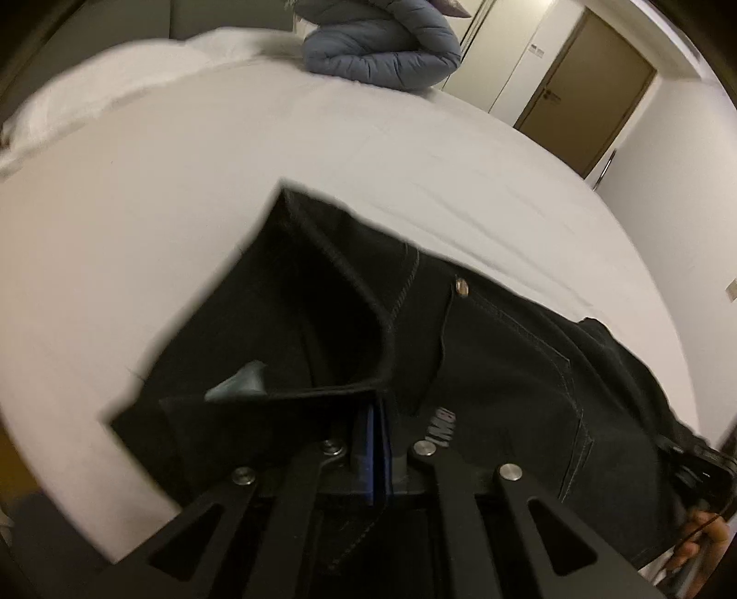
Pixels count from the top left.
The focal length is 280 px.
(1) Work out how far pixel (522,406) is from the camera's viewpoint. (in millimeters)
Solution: 148 millimeters
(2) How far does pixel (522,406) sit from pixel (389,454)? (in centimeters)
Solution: 11.7 centimeters
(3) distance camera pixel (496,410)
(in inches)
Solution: 5.7 inches
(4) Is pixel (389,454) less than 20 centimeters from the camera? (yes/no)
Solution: yes
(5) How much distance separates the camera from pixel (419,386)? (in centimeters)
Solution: 14.5 centimeters
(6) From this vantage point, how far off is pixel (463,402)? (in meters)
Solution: 0.143 meters
